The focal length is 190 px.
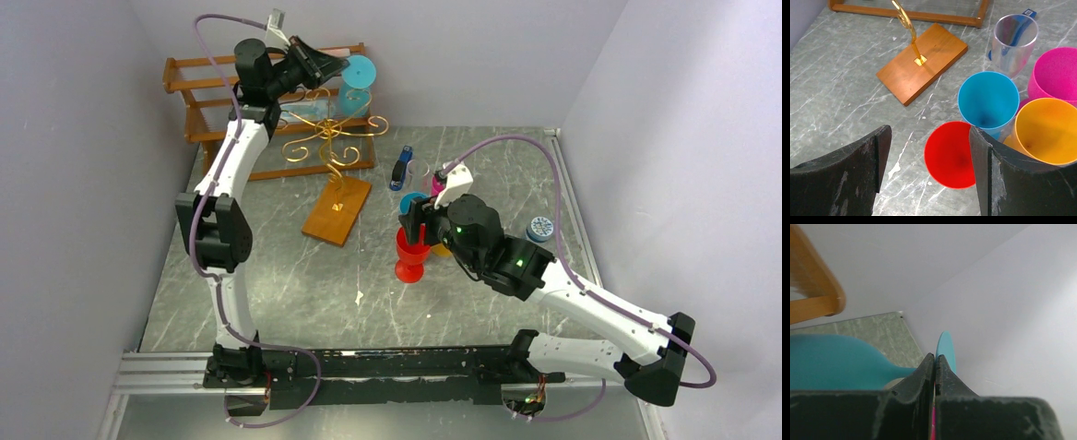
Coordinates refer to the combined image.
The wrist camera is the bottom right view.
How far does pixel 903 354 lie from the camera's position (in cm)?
75.5

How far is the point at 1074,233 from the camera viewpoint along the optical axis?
0.605 metres

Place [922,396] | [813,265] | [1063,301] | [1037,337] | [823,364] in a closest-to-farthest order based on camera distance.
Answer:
1. [922,396]
2. [823,364]
3. [813,265]
4. [1063,301]
5. [1037,337]

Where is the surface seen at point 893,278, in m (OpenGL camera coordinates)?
(-0.101, 0.138, -0.507)

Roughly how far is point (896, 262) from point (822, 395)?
43.6 centimetres

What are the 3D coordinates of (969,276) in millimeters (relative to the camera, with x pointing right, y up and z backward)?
(143, 222, -765)

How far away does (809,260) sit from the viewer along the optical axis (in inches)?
8.18

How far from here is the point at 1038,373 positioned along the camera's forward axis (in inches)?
28.72

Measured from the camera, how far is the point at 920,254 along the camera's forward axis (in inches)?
17.89

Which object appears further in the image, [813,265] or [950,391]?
[813,265]

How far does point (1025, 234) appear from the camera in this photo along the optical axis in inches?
26.00

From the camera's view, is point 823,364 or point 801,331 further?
point 801,331

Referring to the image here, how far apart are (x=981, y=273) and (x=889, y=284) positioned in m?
0.385

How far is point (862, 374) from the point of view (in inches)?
6.84

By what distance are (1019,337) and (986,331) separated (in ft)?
0.425

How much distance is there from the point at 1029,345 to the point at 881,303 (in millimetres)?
566

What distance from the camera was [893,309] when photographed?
79.7cm
